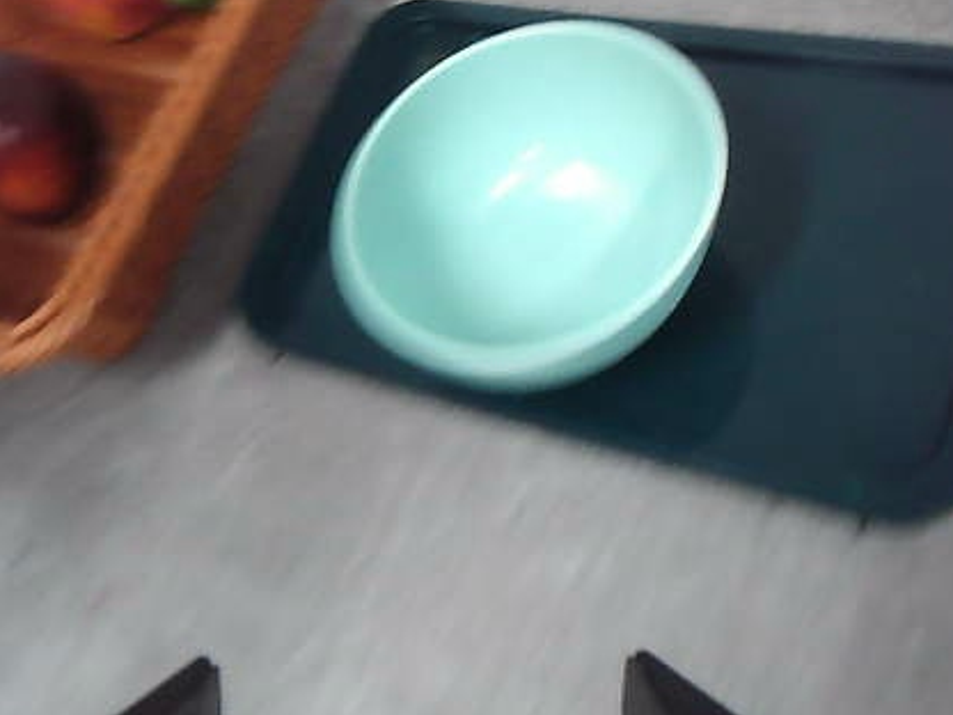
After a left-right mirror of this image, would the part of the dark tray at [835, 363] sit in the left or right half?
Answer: left
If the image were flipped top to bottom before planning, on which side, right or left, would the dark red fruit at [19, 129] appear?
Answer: left
